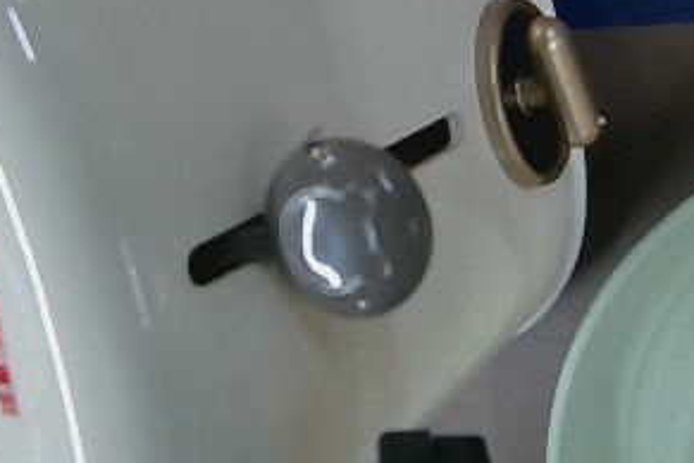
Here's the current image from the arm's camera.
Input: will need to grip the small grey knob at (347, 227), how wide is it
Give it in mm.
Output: Roughly 21 millimeters.
